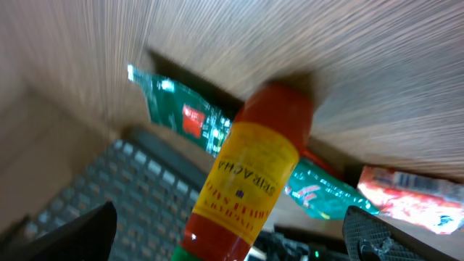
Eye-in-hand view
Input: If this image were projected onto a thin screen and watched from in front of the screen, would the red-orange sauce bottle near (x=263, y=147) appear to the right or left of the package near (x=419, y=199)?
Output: left
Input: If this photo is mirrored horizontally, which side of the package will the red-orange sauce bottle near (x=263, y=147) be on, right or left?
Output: right
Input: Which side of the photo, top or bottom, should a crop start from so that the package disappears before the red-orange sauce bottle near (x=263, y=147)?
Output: bottom
